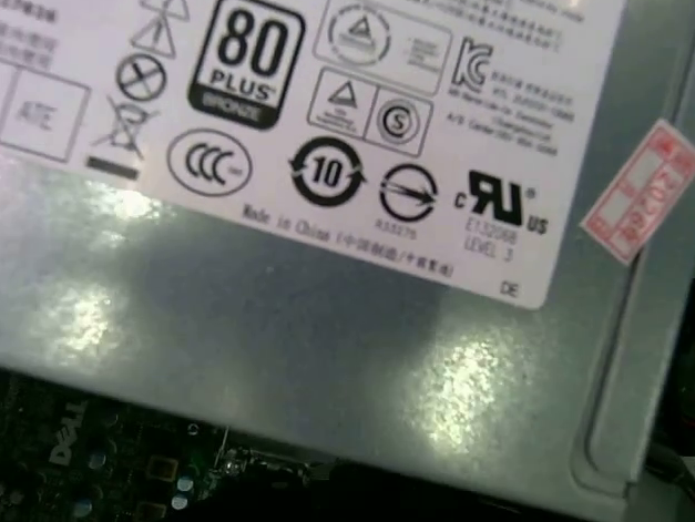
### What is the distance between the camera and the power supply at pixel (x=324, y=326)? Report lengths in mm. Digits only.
43

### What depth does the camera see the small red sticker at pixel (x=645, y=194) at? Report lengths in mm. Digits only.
47

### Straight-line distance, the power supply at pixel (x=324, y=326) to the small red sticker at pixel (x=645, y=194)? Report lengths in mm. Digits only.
37

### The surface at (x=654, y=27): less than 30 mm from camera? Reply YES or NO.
NO.

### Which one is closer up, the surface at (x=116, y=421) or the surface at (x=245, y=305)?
surface at (x=245, y=305)

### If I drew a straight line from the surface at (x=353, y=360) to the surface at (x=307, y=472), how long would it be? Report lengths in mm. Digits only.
158

